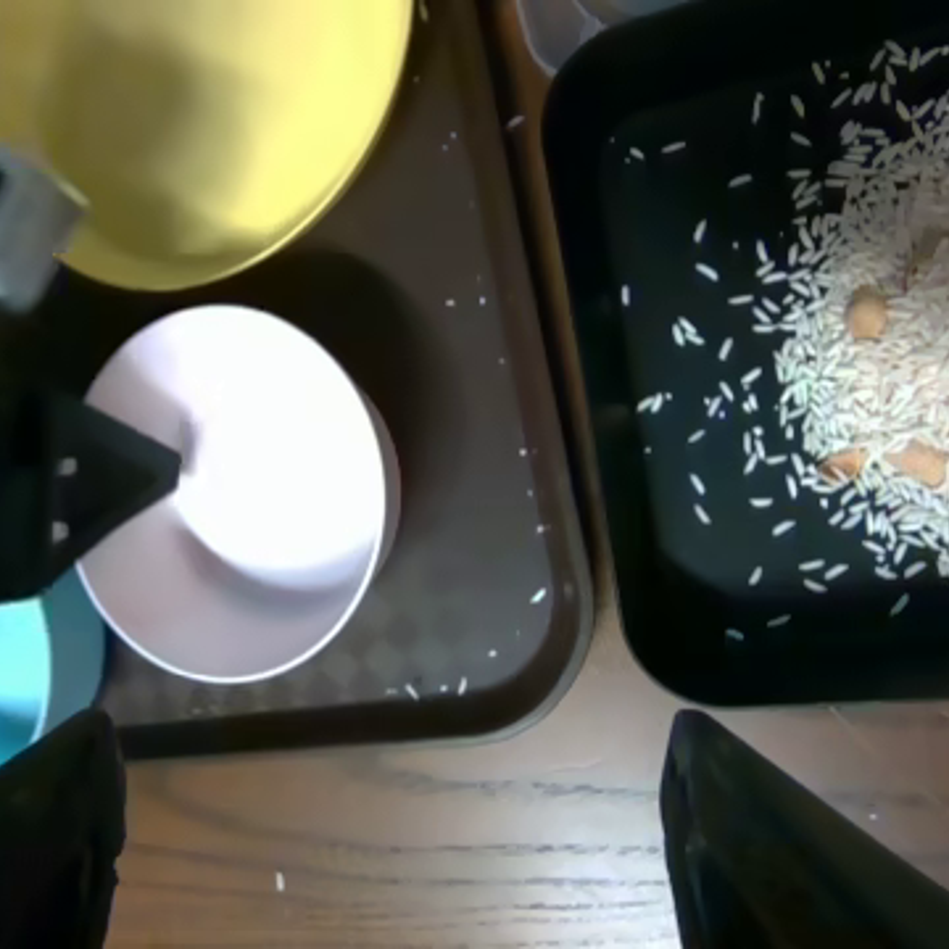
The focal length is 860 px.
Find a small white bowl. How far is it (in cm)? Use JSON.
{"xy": [228, 578], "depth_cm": 31.7}
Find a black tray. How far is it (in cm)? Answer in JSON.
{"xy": [657, 88], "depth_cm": 25.3}
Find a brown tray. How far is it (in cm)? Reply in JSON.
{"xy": [404, 280], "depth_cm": 29.3}
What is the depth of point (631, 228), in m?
0.265
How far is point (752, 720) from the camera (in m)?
0.256
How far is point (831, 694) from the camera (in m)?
0.228
